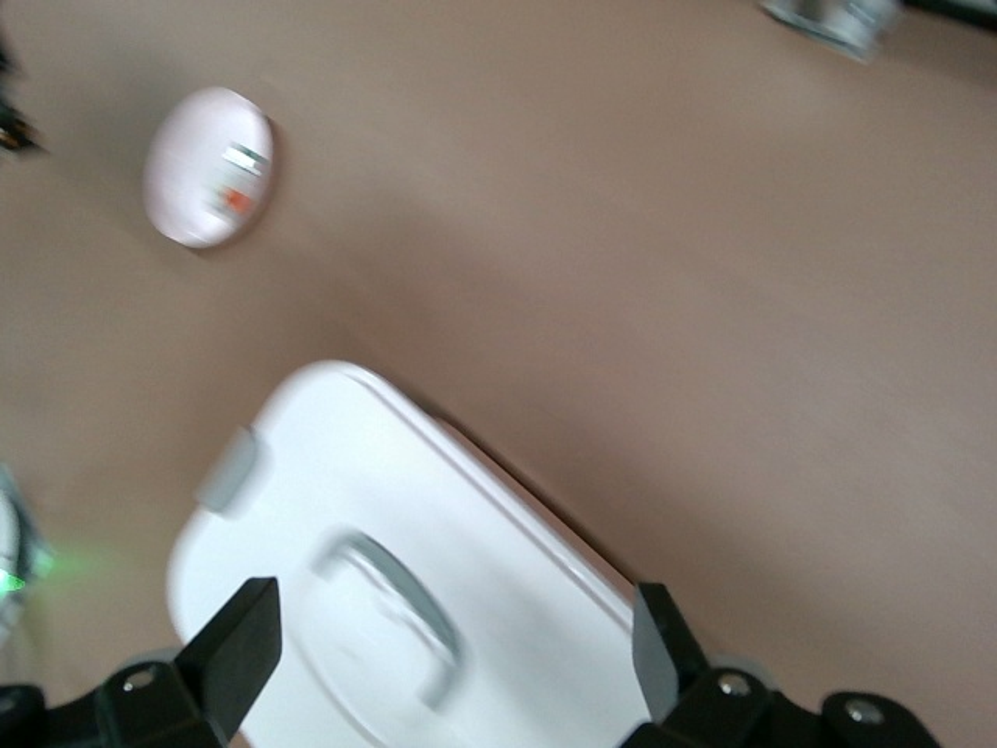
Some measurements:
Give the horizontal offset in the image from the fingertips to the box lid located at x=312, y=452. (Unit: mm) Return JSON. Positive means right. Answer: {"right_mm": -114}
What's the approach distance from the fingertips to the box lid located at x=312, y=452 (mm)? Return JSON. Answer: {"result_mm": 239}
